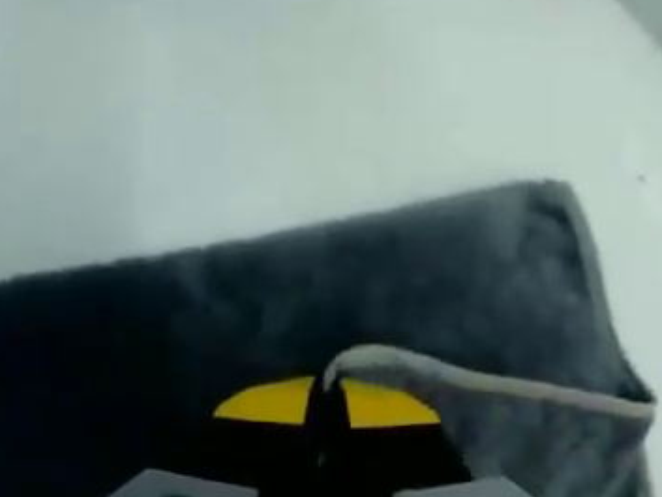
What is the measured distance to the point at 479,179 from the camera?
0.21 meters

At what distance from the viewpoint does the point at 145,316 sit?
0.436 ft

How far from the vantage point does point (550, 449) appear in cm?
14.3

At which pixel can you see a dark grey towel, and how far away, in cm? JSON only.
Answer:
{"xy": [158, 314], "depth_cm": 13.5}

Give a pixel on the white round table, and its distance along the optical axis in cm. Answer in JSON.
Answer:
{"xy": [255, 72], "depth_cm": 20.4}

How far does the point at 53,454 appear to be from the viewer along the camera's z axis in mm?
104

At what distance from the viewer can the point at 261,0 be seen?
235 millimetres

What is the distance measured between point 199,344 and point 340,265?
0.208 feet

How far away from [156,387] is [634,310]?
0.28 metres

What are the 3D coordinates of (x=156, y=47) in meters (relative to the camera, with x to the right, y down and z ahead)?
(-0.101, -0.114, 0.194)

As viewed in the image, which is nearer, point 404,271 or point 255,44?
point 404,271

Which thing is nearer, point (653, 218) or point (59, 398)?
point (59, 398)

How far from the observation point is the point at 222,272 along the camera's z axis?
0.15 meters

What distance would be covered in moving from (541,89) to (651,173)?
6.01 inches

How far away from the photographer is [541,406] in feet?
0.49

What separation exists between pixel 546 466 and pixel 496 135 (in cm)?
19.6

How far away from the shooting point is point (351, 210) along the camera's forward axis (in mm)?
182

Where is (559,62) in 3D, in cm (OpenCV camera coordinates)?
(23.4, -17.8, 32.1)

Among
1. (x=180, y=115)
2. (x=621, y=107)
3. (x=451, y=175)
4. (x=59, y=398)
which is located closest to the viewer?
(x=59, y=398)
